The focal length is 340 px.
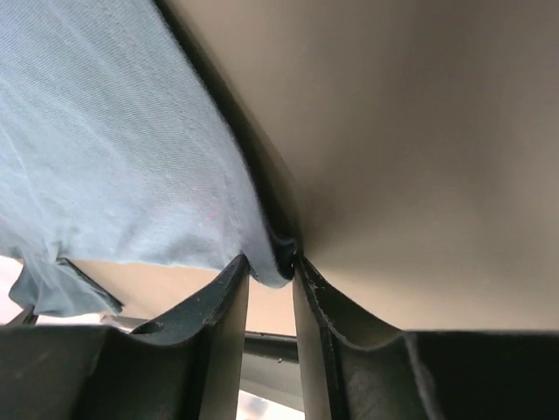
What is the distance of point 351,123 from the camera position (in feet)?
0.282

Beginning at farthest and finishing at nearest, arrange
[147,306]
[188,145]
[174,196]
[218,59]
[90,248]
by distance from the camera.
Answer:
[147,306]
[90,248]
[174,196]
[188,145]
[218,59]

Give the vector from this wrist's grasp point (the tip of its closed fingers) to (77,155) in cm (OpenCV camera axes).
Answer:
(-9.8, -4.9, 2.1)

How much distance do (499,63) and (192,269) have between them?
0.197 metres

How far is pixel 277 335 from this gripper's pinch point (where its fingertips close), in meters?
0.122

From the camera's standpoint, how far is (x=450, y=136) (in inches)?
3.05

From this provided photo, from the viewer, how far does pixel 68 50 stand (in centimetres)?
11.3

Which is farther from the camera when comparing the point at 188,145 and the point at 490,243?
the point at 188,145

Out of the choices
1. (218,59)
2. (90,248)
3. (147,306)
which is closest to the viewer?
(218,59)

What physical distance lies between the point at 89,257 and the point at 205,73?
270 mm

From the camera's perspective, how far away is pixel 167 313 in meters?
0.084

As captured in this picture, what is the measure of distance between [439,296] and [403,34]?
0.303 feet

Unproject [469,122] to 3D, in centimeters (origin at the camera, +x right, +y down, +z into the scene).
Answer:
(4.1, -2.0, 7.3)

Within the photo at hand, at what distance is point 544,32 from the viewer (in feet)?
0.187

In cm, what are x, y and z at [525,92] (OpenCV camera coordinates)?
(4.7, -2.3, 6.5)

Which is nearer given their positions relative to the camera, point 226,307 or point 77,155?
point 226,307

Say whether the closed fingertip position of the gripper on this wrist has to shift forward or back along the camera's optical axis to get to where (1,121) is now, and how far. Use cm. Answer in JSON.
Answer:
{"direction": "forward", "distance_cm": 3.0}

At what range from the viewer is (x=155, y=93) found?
4.30 inches

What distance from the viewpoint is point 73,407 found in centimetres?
2.9

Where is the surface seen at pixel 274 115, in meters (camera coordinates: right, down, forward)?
(-0.001, -0.027, 0.096)

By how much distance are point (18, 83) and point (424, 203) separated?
16.6 cm

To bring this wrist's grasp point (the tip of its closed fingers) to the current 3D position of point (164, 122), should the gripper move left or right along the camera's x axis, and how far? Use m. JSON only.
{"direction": "left", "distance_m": 0.036}

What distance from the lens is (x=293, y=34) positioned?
76 millimetres

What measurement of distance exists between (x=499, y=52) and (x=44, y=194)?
26.3 cm

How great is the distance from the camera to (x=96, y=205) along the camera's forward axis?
0.682 ft

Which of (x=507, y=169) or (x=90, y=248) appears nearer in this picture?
(x=507, y=169)

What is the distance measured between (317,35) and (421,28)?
0.021 meters
